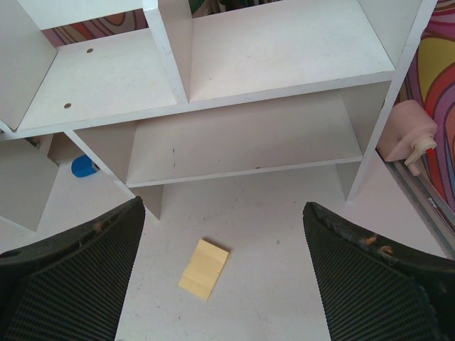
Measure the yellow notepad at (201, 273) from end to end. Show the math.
Physical size ≈ 7.4 cm
Opposite edges: (192, 293), (215, 246)
Size in the image = √((215 − 192)² + (293 − 246)²) = 52 px
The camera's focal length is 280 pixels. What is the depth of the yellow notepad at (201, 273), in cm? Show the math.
Distance = focal length × physical size ÷ size in the image = 280 × 7.4 ÷ 52 = 39.8 cm
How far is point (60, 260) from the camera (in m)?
0.075
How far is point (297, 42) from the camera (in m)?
0.278
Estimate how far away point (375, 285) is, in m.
0.079
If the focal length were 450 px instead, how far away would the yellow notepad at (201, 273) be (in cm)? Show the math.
Distance = focal length × physical size ÷ size in the image = 450 × 7.4 ÷ 52 = 64.0 cm
